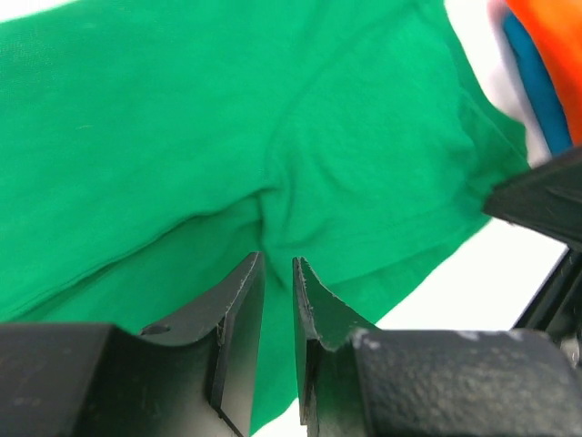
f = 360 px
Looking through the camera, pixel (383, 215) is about 23.4 cm away.
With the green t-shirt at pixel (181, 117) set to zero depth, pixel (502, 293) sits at 10.1 cm.
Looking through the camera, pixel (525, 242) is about 30.2 cm away.
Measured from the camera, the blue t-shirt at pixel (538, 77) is 29.3 cm away.
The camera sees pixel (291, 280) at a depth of 20.5 cm.
